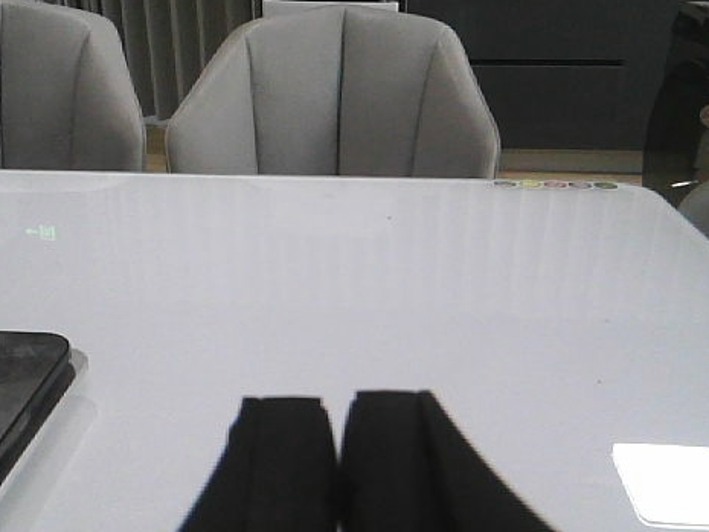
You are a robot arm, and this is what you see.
Say the depth of the surface at x=96, y=115. No need to be exact. Answer: 108 cm
If I'm looking through this camera, how far away is the surface at x=365, y=456? No need to be exact. Answer: 11 cm
What is the depth value of the surface at x=109, y=352? No need to be exact. Answer: 50 cm
Compare the surface at x=410, y=240 with the surface at x=351, y=60: which one is closer to the camera? Answer: the surface at x=410, y=240
